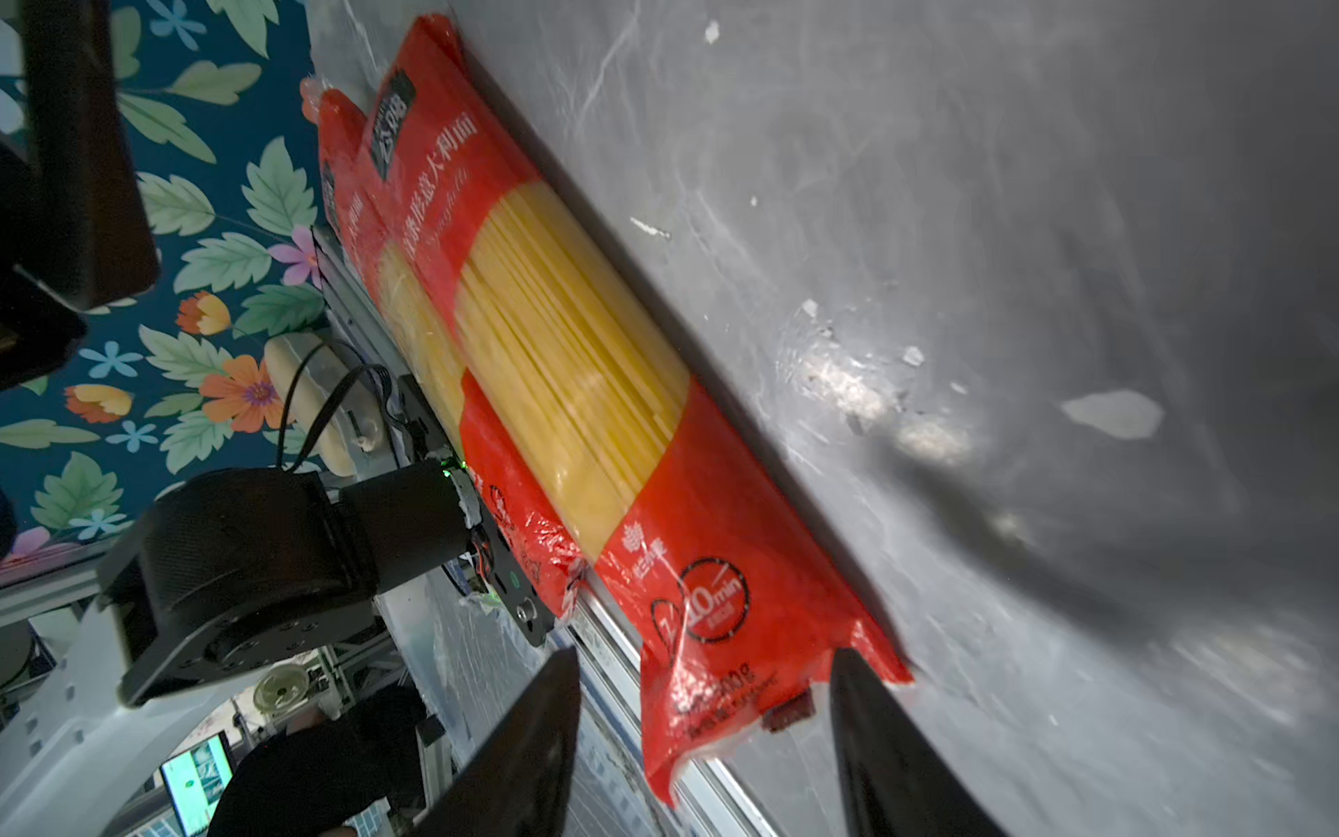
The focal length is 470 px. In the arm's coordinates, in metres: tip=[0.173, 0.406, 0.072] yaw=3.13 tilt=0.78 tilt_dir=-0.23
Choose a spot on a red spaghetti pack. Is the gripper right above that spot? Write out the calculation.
Red spaghetti pack: pixel (580, 347)
Going straight down, the gripper lands at: (810, 569)
Error right in the image ≈ -0.076 m
Error up in the image ≈ 0.048 m
Image right, in the arm's axes = (cos(yaw), sin(yaw)) = (cos(3.13), sin(3.13)) = (-1.000, 0.012)
Image up, in the arm's axes = (-sin(yaw), cos(yaw)) = (-0.012, -1.000)
Move = error right · image right + error up · image up = -0.076 · (-1.000, 0.012) + 0.048 · (-0.012, -1.000) = (0.075, -0.049) m
New position = tip + move = (0.173, 0.406) + (0.075, -0.049) = (0.248, 0.357) m
Distance to move = √(0.075² + (-0.049)²) = 0.090 m
Lined up (within 0.02 m)? 0.090 ≥ 0.02, so no
